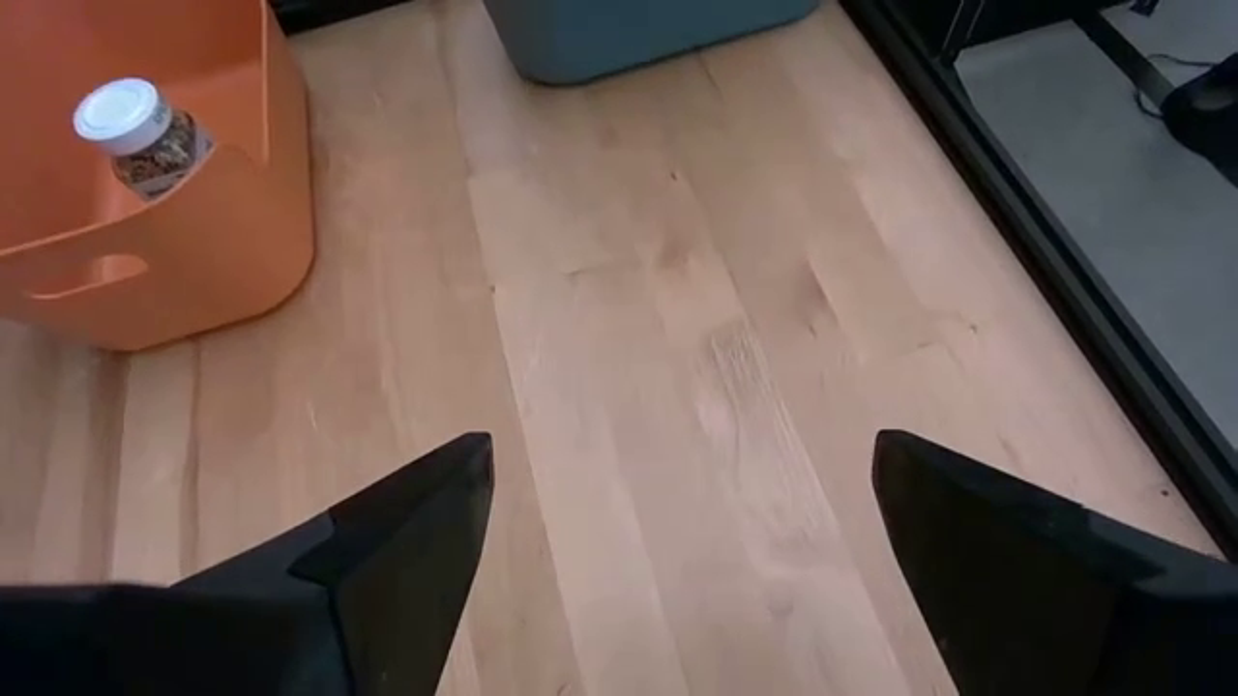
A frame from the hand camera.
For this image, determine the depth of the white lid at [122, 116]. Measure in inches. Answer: Its depth is about 12.9 in.
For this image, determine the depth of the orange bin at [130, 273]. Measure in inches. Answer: Its depth is about 12.6 in.
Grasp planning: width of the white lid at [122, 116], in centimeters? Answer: Just about 4.2 cm.
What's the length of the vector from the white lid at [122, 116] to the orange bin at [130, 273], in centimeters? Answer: Roughly 8.4 cm in a straight line.
